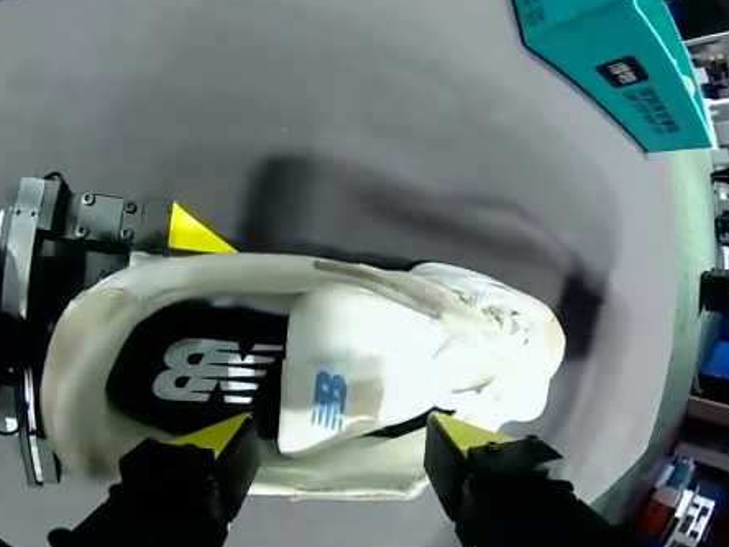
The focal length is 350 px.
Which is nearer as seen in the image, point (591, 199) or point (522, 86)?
point (522, 86)

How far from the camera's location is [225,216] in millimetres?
177

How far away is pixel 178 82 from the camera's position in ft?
0.526

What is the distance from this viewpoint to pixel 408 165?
224 mm

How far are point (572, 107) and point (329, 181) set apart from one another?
1.033 ft

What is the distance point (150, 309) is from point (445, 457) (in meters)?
0.096

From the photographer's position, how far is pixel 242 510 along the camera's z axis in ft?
0.593

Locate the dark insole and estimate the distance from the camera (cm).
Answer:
(194,368), 13.3 cm

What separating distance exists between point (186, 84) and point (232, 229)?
0.094 m

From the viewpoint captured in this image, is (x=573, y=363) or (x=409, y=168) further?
(x=573, y=363)

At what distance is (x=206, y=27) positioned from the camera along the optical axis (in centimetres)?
16.3

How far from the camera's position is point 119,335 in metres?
0.079

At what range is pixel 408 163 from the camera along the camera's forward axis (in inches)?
8.81

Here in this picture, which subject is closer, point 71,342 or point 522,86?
point 71,342

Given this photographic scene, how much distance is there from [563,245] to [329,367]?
0.282 m

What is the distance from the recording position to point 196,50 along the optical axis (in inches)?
6.40

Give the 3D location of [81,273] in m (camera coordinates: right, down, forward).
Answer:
(-0.151, -0.002, 0.141)

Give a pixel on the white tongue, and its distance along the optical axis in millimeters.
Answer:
[332, 391], 120 millimeters

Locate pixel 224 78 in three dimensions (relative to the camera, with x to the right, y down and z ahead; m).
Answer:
(-0.081, -0.118, 0.172)
